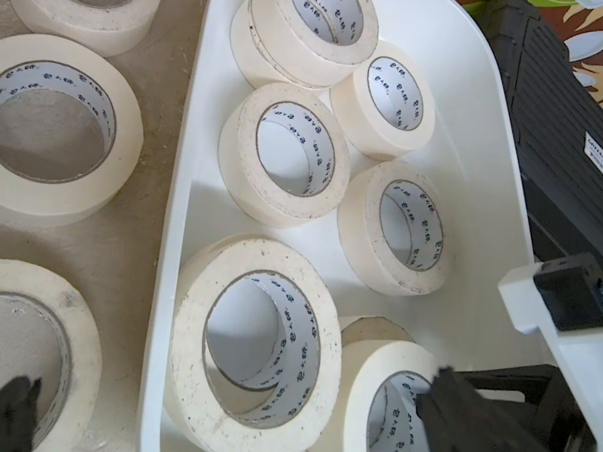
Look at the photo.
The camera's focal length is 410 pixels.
**Would the larger-looking roll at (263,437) take up more of the picture if it were relocated to the art tape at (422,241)'s position?**
no

**Should a hand pushing the art tape toward the gripper rest on its left side, camera's view?**
no

**Sorting items by how far they are from the camera, closest first, does the art tape come after the larger-looking roll?**
yes

**To line the larger-looking roll up horizontally with the art tape in the image, which way should it not slide, right or left?**
left

